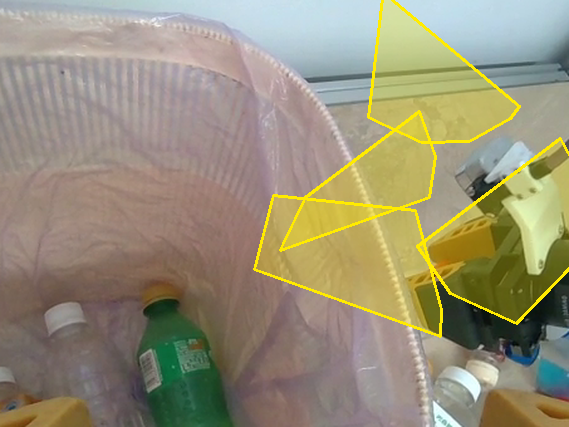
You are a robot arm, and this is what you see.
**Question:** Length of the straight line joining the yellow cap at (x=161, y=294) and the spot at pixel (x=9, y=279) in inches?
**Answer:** About 4.8 inches.

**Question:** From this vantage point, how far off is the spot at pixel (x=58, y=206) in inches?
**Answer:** About 12.6 inches.

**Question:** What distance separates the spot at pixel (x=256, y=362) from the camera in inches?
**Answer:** About 13.3 inches.

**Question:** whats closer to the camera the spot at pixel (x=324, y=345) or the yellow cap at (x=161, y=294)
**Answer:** The spot at pixel (x=324, y=345).

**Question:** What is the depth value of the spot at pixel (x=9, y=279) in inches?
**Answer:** About 14.3 inches.

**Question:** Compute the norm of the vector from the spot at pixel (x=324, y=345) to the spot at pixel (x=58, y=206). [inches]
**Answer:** About 8.0 inches.

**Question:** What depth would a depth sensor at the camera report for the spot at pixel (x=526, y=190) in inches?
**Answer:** About 11.2 inches.

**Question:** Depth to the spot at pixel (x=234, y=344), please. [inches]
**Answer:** About 15.0 inches.

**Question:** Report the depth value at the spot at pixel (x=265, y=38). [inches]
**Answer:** About 25.9 inches.

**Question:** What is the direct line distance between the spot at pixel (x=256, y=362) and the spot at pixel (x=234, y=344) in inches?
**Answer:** About 1.9 inches.

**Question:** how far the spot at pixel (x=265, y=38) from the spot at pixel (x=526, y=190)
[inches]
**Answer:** About 18.2 inches.

